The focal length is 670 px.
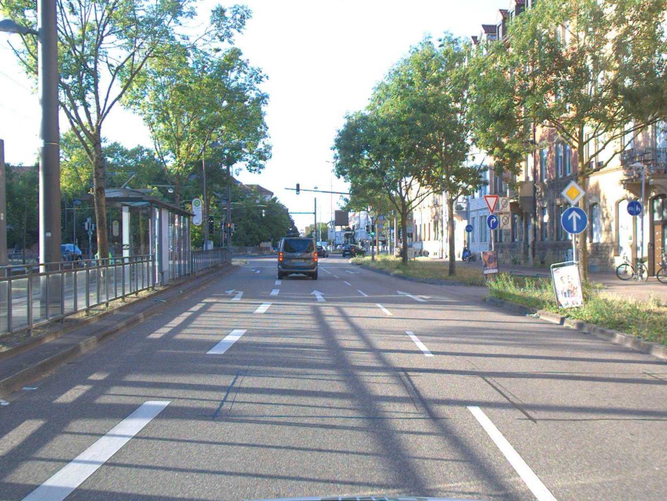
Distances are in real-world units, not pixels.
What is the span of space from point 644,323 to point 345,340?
5.55m

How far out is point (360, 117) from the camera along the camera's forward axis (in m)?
40.8

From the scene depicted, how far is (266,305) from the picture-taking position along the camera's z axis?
17.8 meters

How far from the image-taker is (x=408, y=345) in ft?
35.7

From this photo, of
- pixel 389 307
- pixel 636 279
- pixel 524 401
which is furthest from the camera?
pixel 636 279

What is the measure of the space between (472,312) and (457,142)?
12.1 m

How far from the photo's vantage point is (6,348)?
332 inches

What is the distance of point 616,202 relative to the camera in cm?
3289

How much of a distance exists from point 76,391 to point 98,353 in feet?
8.59

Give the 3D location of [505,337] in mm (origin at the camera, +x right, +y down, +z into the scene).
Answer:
(3016, 1460, 11801)

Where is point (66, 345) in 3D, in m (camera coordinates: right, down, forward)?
(-3.75, 1.27, 9.47)

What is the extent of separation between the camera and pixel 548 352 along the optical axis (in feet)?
33.8

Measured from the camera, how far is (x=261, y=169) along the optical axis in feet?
139

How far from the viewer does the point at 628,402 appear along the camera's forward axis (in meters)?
6.99

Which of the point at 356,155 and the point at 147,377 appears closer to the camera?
the point at 147,377

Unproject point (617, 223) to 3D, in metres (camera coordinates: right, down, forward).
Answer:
(13.91, -1.23, 32.91)

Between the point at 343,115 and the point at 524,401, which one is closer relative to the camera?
the point at 524,401

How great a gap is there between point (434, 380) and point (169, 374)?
10.5 ft

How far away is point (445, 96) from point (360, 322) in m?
15.0

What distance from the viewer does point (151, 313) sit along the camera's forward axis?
14.8m

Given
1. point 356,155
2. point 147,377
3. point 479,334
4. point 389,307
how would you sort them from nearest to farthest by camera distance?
point 147,377 → point 479,334 → point 389,307 → point 356,155

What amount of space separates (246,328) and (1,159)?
5.13 meters

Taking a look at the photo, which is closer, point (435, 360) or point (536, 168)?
point (435, 360)
